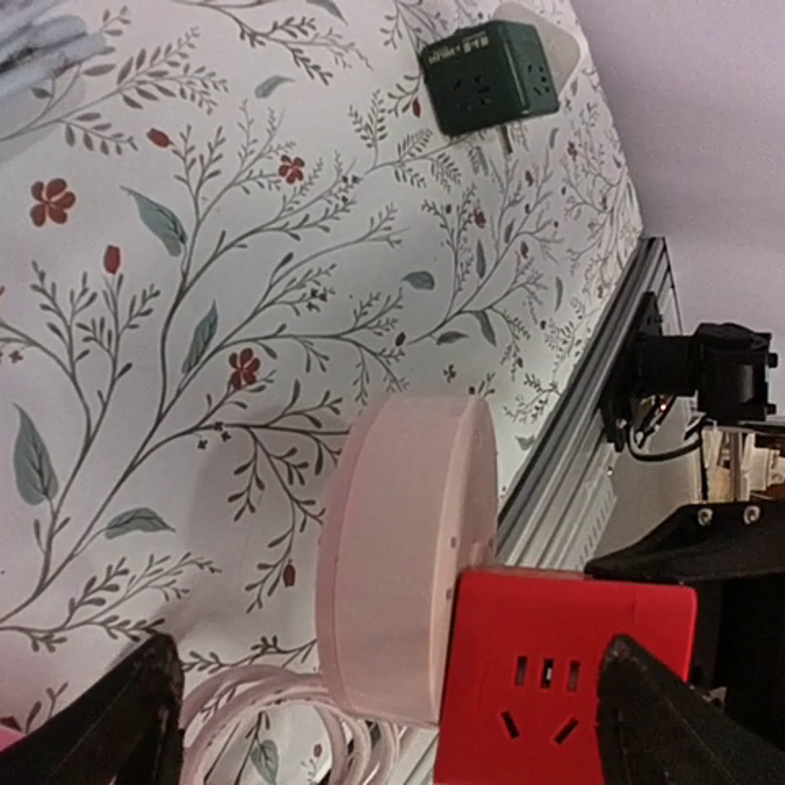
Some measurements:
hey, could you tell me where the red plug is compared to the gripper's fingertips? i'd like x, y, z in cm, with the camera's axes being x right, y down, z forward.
(3.4, 0.5, 2.7)
